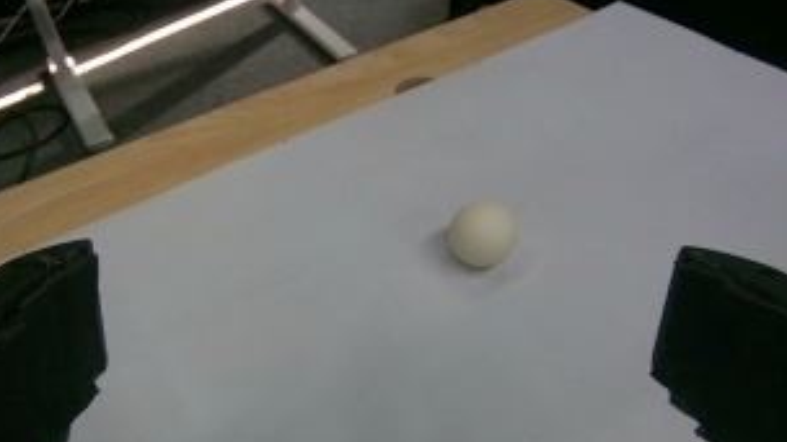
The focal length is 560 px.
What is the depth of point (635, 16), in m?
0.55
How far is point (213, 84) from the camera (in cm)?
165.5
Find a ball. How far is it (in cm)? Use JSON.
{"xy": [482, 233], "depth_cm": 32.6}
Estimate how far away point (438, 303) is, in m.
0.33
